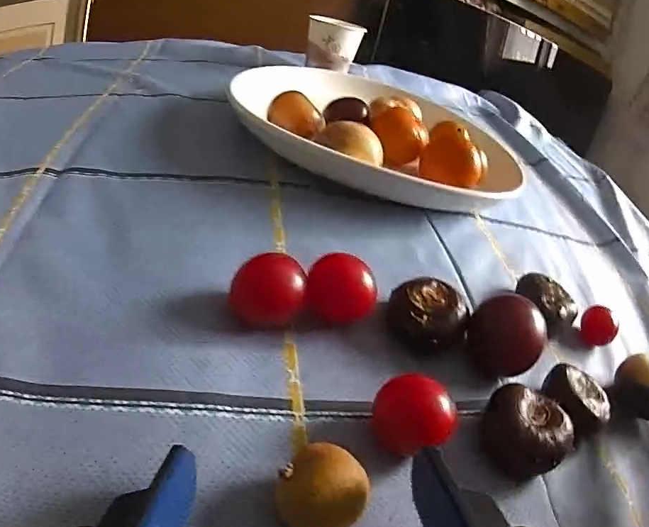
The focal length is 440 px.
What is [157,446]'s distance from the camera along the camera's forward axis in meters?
0.128

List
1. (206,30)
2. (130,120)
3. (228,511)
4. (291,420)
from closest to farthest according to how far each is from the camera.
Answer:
1. (228,511)
2. (291,420)
3. (130,120)
4. (206,30)

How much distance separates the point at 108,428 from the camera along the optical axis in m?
0.128

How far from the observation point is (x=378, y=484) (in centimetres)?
13.6

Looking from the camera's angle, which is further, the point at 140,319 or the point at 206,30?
the point at 206,30

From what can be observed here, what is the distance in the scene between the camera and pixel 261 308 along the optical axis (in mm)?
171

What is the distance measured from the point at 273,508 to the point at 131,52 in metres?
0.589

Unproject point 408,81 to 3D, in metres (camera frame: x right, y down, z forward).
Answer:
(0.131, -0.290, 0.638)

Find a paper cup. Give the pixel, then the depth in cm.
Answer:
(335, 42), 49.2 cm

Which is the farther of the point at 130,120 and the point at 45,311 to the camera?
the point at 130,120

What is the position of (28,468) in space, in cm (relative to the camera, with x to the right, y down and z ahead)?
(-9.7, 6.2, 10.7)

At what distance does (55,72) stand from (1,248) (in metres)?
0.346

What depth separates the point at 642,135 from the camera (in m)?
1.295

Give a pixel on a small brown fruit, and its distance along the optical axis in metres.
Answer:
[323,491], 0.109 metres

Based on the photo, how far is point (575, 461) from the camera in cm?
16.4

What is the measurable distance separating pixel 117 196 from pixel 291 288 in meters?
0.134

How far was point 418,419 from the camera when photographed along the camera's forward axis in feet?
0.450

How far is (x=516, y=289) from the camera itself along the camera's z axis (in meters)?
0.248

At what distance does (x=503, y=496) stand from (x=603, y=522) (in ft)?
0.193
